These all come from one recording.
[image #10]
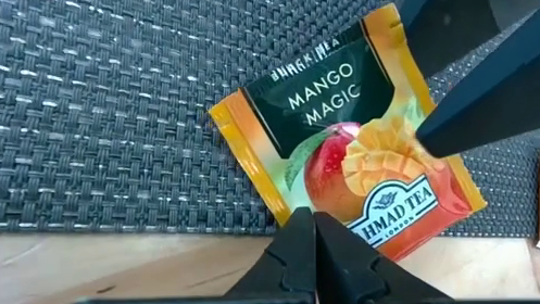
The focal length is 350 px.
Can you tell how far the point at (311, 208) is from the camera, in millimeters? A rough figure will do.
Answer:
~107 millimetres
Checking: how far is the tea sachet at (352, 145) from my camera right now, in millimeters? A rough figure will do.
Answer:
~110 millimetres
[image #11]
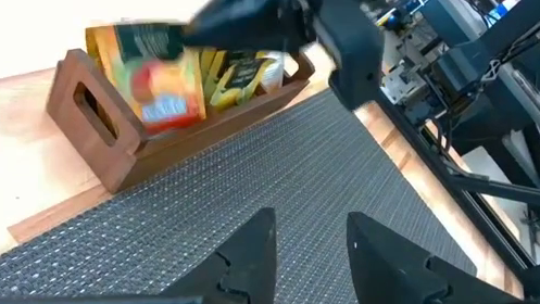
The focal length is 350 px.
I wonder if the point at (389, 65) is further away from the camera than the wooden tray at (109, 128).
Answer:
yep
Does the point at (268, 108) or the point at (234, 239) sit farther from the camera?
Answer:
the point at (268, 108)
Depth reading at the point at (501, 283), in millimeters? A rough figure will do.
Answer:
~542 millimetres
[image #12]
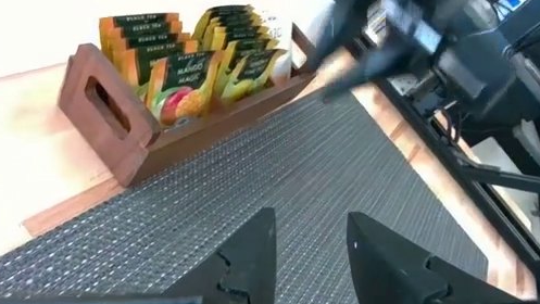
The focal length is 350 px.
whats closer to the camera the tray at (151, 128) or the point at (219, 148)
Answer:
the tray at (151, 128)
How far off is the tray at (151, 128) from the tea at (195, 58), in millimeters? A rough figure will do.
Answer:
~63 millimetres
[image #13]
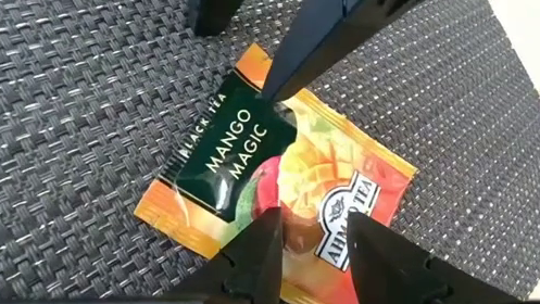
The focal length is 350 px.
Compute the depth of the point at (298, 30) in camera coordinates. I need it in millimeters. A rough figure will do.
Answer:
~87 millimetres
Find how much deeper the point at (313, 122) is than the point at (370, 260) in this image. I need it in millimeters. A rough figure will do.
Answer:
~50 millimetres
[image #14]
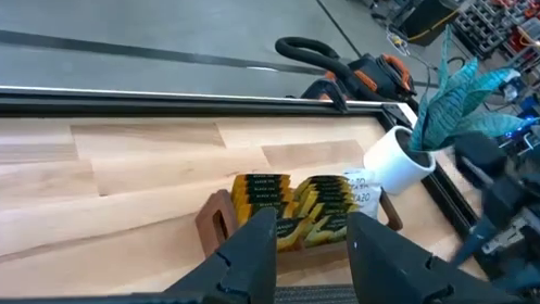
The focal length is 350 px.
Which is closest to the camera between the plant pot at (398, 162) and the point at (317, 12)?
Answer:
the plant pot at (398, 162)
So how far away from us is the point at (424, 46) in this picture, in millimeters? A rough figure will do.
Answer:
~4263 millimetres
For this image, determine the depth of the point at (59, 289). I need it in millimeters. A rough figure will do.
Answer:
~275 millimetres
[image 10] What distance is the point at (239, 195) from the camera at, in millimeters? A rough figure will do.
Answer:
~104 millimetres
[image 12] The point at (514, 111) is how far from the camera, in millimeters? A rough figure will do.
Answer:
~816 millimetres
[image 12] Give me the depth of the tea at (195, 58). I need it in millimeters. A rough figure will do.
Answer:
~241 millimetres
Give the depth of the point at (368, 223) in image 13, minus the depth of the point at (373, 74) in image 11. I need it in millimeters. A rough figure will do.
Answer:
-105 millimetres
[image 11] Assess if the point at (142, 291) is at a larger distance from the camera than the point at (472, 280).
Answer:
yep
